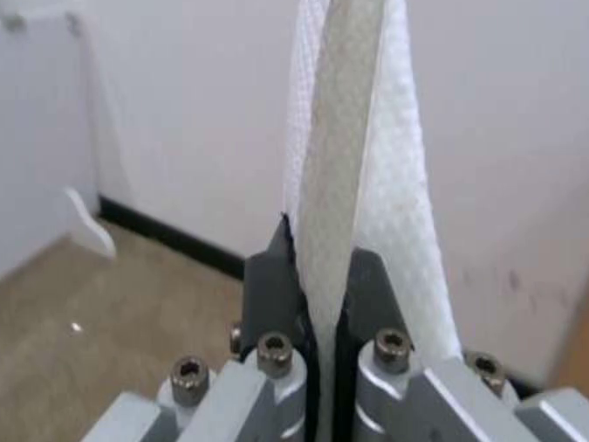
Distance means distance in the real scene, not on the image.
straight-line distance point x=90, y=371 to point x=34, y=53: 52.5 centimetres
point x=20, y=369 depth (from camera): 75.6 centimetres
point x=17, y=76 compared to point x=65, y=271, nearer: point x=17, y=76
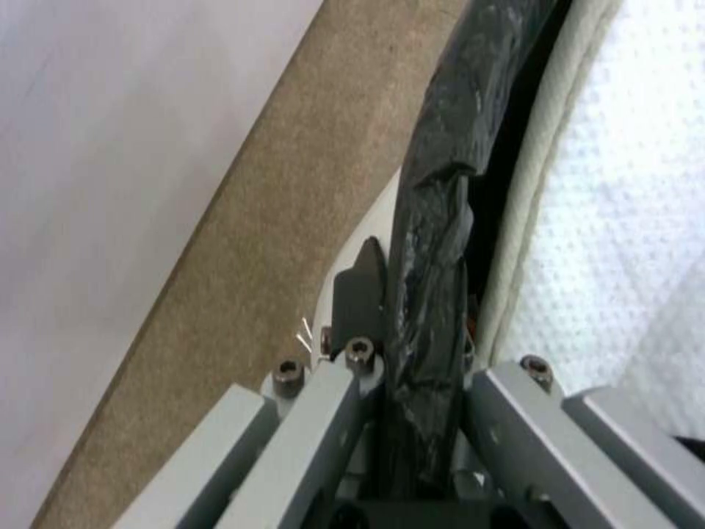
straight-line distance point x=573, y=505 to point x=504, y=387: 2.2 centimetres
point x=504, y=387 depth (from camera): 8.1 centimetres
point x=181, y=126 compared to point x=305, y=234, nearer: point x=181, y=126
